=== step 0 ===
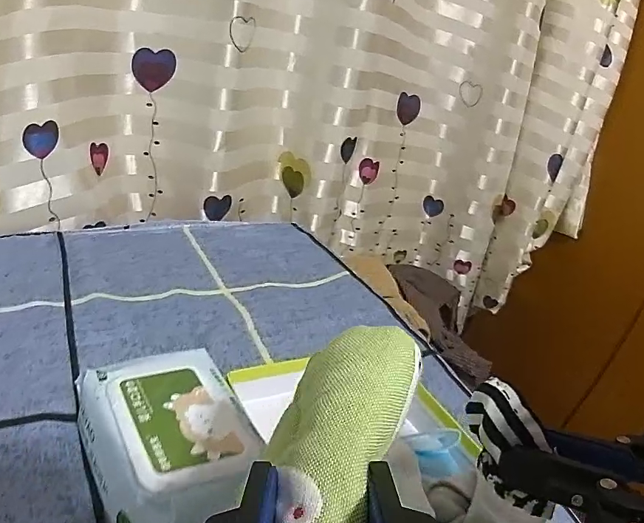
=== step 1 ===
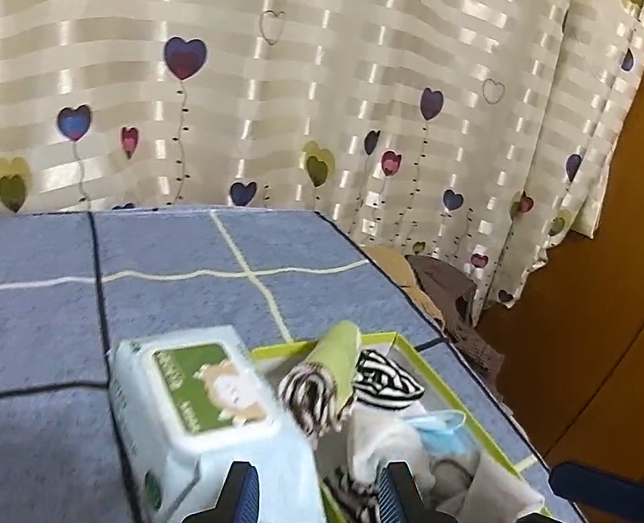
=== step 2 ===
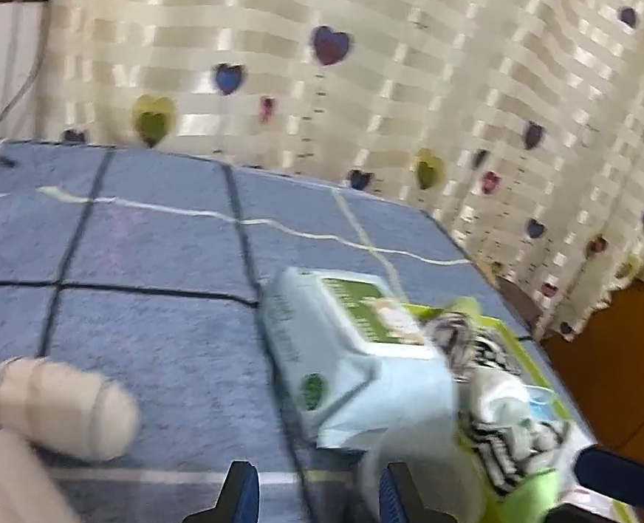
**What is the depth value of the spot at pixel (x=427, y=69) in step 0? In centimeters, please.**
About 78.1 centimeters.

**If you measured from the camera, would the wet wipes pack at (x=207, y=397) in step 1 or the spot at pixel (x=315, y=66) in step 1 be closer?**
The wet wipes pack at (x=207, y=397) in step 1.

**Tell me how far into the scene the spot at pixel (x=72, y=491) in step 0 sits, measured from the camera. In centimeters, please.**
About 22.2 centimeters.

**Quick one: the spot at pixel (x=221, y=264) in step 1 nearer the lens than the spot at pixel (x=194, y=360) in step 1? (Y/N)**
N.

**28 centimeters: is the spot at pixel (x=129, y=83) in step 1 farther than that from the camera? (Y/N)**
Y.

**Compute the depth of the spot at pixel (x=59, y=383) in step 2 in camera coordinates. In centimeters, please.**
About 19.4 centimeters.

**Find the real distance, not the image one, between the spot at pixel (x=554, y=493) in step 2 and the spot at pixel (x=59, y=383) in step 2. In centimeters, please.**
About 30.3 centimeters.

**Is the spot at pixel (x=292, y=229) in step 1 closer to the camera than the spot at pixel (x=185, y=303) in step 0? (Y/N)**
N.

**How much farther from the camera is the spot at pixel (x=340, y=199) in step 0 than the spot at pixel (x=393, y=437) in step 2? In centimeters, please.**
58.1 centimeters.

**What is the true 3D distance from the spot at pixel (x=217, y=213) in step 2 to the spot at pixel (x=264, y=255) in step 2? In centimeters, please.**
About 8.8 centimeters.

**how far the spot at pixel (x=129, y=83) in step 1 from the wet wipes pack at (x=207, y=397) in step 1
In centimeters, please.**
About 48.9 centimeters.

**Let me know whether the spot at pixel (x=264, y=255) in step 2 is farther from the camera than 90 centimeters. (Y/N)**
N.

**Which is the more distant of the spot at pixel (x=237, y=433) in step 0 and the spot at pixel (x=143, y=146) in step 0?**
The spot at pixel (x=143, y=146) in step 0.

